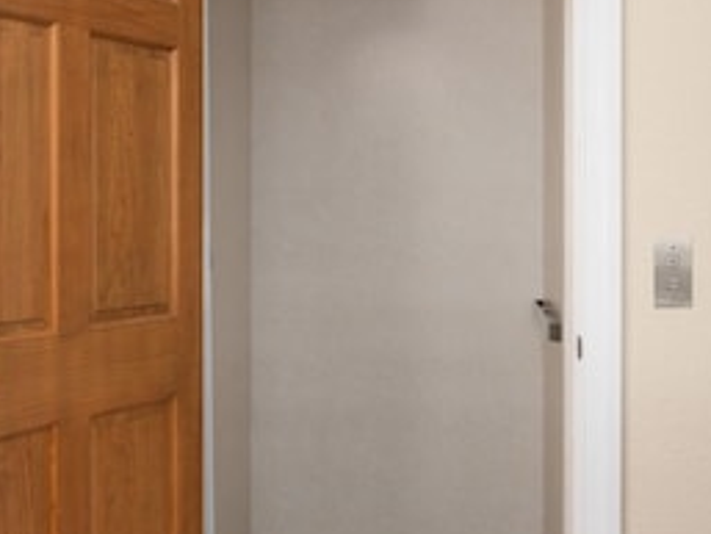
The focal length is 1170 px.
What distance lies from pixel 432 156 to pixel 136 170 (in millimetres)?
1919

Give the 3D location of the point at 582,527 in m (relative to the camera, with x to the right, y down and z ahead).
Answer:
(0.53, 0.60, 2.71)

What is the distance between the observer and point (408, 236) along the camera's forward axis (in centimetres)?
431

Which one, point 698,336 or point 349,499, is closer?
point 698,336

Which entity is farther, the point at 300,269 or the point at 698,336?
the point at 300,269

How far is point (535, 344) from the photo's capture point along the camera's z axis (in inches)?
169

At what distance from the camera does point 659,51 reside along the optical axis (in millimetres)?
2612

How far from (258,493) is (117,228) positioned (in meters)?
2.11

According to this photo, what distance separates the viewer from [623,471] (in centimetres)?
269

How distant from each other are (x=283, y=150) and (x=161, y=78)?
1.72 metres

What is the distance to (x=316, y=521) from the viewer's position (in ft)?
14.3

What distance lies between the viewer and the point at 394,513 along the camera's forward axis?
436cm

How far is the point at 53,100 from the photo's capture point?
2.29 m

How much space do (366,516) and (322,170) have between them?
1.28 metres

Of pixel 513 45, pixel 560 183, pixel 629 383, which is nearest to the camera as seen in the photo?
pixel 629 383

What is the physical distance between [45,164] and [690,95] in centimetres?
141

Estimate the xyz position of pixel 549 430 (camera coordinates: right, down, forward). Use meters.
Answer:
(0.66, 0.55, 3.93)

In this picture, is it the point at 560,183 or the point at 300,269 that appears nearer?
the point at 560,183

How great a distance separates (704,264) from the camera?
2.64 meters

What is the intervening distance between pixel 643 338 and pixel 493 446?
5.68 feet

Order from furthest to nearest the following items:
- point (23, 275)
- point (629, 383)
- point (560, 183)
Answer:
1. point (560, 183)
2. point (629, 383)
3. point (23, 275)

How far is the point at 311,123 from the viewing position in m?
4.32

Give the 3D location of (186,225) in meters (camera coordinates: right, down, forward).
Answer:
(-0.38, -0.10, 2.68)
